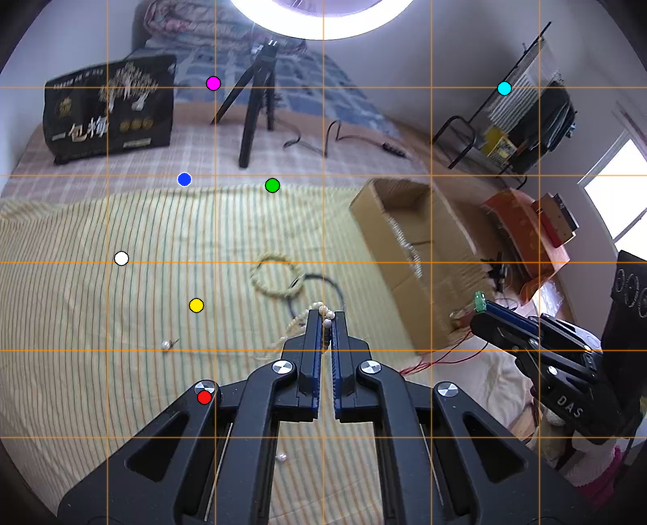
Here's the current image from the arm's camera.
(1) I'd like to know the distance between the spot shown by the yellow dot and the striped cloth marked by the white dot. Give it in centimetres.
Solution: around 10.8 cm
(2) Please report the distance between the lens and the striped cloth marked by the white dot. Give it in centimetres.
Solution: around 20.7 cm
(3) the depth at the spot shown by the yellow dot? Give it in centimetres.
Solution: around 22.6 cm
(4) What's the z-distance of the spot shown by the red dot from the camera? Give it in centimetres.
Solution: around 6.1 cm
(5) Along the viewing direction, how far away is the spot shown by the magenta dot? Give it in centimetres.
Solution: around 49.4 cm
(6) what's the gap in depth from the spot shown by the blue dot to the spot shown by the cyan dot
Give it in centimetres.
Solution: around 87.5 cm
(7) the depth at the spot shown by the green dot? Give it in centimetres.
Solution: around 34.4 cm
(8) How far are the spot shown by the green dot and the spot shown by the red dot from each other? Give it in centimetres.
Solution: around 31.9 cm
